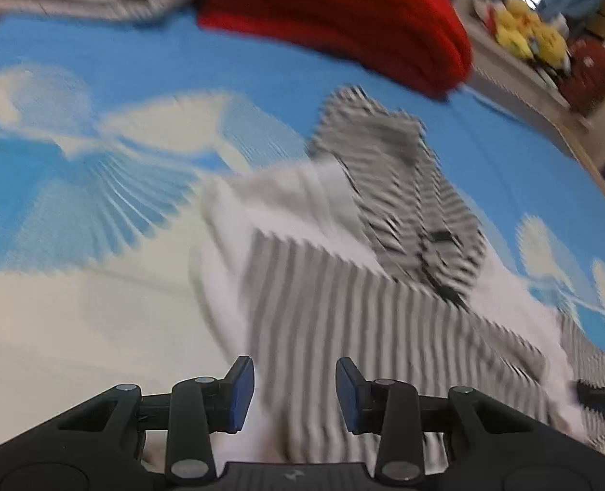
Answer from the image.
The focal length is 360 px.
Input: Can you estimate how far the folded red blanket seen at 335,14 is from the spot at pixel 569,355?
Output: 67.2 cm
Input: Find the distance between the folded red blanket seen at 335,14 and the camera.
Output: 55.6 cm
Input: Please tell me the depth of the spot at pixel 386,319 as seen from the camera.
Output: 30.9 cm
